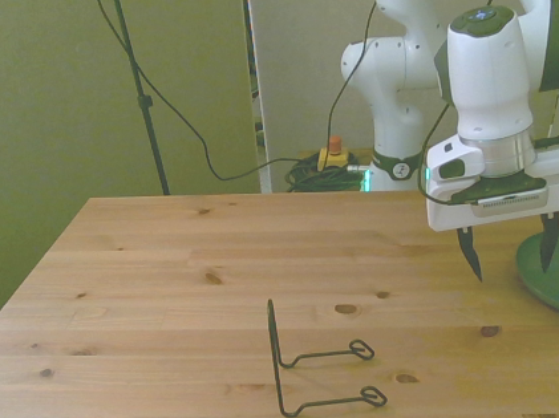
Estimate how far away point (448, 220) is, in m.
0.68
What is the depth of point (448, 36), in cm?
58.8
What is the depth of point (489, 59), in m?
0.55
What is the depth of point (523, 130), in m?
0.60
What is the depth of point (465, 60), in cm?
56.1
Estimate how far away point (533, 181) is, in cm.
64.2
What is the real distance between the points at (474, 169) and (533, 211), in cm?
10.7
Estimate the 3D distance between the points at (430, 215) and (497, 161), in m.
0.11
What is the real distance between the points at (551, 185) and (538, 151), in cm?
4.4
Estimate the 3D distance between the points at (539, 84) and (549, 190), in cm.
13.1
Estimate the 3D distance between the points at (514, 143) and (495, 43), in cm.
11.5
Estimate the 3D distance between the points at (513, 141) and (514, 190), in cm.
8.0
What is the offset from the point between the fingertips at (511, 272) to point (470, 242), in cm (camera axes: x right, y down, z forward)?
-6.6, -4.3, -2.9
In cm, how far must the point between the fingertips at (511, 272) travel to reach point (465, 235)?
9.7
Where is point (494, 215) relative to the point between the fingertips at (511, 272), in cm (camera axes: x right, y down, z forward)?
-4.5, -7.8, -6.2
